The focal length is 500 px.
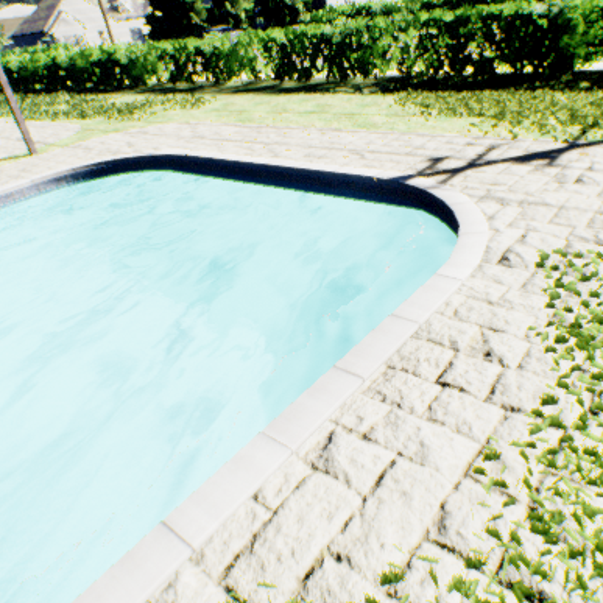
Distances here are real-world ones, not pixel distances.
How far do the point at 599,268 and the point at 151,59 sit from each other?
2449cm

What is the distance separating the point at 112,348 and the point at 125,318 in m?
1.19

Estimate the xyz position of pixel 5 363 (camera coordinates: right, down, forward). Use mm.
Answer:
(-5820, 1220, 10193)

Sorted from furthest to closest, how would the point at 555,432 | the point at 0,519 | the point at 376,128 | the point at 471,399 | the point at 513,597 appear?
the point at 376,128 → the point at 0,519 → the point at 471,399 → the point at 555,432 → the point at 513,597

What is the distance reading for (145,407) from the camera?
27.6ft

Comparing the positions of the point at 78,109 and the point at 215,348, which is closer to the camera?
the point at 215,348

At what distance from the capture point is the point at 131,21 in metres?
73.1

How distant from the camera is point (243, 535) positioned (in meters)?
2.91

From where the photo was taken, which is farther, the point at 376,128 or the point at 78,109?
the point at 78,109

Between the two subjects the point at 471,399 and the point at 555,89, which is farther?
the point at 555,89

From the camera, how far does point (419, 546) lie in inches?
105

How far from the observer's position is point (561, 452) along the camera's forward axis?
9.85 feet

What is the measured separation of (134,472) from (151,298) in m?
5.54

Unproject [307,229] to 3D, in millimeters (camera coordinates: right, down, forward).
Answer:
(140, -1388, 9584)

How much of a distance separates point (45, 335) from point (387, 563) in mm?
10288

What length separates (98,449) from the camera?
7692 mm

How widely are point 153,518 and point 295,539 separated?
429 centimetres

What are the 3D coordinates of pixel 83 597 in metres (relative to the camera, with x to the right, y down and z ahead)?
(-1.15, 1.56, 2.72)

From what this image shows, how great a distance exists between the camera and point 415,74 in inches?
605

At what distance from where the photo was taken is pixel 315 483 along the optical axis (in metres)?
3.13

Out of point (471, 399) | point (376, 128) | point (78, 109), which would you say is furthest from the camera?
point (78, 109)

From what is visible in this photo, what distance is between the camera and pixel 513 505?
9.07 feet

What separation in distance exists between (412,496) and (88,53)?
2843 cm
